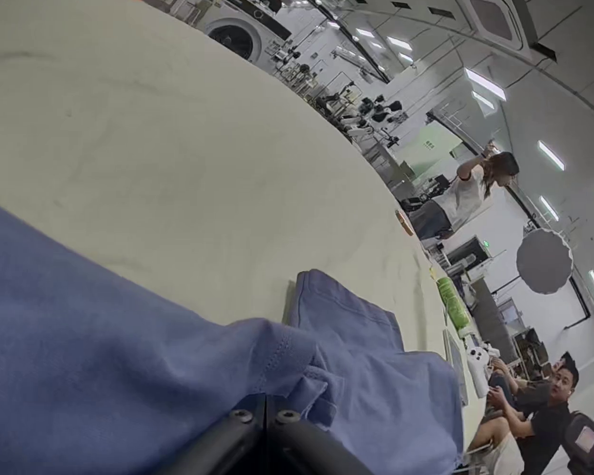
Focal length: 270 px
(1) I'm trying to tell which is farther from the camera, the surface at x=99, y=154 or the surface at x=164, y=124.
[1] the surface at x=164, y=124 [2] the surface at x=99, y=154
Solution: [1]
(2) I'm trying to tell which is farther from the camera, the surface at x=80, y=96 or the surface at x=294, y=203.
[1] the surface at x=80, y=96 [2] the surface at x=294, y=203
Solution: [2]
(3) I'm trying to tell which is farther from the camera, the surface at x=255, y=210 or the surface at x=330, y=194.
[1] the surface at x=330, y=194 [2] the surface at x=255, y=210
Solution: [1]
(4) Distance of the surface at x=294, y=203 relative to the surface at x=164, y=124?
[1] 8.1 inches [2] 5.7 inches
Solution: [2]
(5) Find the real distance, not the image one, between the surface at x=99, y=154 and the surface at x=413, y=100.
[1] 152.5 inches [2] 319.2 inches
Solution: [2]
